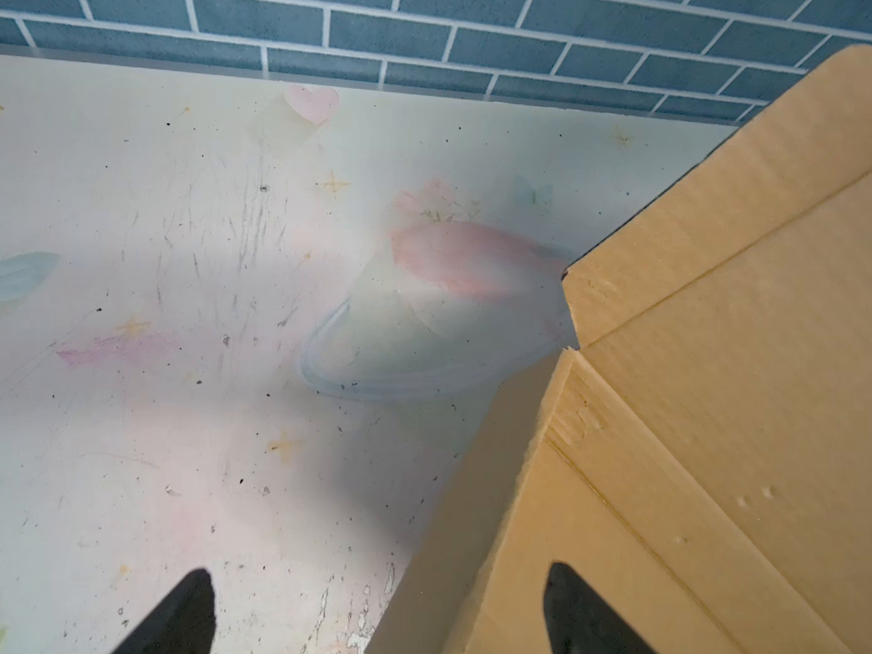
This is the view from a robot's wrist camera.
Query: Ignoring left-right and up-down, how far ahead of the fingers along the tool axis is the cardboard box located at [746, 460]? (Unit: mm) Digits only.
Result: 108
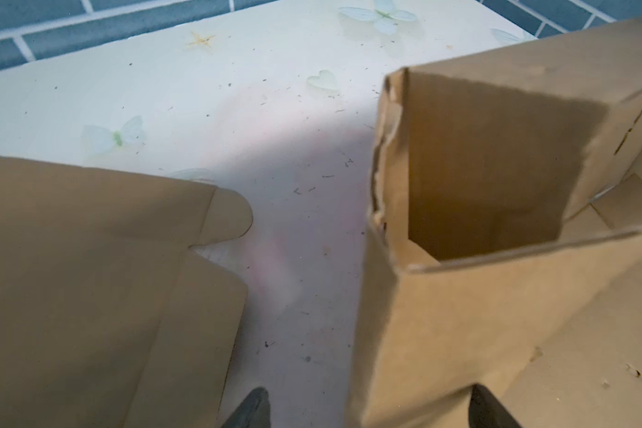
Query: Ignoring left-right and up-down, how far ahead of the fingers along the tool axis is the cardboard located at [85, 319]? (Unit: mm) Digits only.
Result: 76
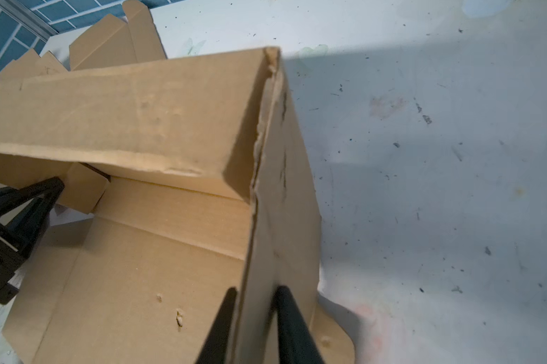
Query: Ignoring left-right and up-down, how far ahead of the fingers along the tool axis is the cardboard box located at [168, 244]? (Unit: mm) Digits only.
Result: 124
